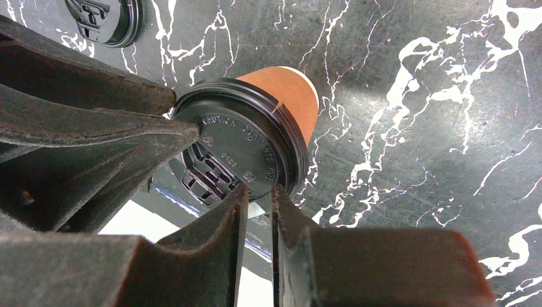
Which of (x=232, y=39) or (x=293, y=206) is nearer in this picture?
(x=293, y=206)

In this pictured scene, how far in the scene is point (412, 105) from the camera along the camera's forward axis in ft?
0.656

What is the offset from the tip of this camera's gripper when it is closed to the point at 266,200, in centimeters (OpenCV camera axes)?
(0.5, 0.8, 1.4)

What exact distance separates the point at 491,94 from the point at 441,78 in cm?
3.2

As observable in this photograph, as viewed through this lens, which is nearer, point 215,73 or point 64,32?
point 215,73

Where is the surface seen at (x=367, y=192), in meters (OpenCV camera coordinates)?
(0.088, 0.033, 0.253)

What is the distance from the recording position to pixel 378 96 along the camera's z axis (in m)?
0.206

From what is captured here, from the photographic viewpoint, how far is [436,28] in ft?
0.561

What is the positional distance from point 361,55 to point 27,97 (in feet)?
0.612

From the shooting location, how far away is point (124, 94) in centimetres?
13.0

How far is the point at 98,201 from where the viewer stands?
12.2 centimetres

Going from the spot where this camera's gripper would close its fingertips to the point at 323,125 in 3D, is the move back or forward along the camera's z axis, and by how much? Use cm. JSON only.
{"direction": "forward", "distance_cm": 8.7}

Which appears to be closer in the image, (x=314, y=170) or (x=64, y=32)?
(x=314, y=170)

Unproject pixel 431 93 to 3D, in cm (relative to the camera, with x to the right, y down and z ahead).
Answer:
(11.1, -4.4, 19.1)

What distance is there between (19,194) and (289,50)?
18.4 centimetres

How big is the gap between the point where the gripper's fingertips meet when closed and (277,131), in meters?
0.033

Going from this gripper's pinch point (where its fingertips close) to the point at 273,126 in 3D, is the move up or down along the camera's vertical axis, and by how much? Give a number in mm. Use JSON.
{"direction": "up", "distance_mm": 32}

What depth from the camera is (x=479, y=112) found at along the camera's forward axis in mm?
185

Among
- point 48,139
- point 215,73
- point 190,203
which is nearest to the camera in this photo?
point 48,139

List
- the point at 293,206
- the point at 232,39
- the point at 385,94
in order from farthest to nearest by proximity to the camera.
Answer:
the point at 232,39
the point at 385,94
the point at 293,206

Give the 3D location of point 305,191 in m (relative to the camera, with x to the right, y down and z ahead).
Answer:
(0.034, 0.036, 0.282)

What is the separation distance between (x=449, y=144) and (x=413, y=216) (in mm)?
76

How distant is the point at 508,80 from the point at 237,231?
0.614 feet

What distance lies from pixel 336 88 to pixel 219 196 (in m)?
0.121

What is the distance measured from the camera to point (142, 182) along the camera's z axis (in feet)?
0.443

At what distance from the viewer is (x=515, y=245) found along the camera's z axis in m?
0.224

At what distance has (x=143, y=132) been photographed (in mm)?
111
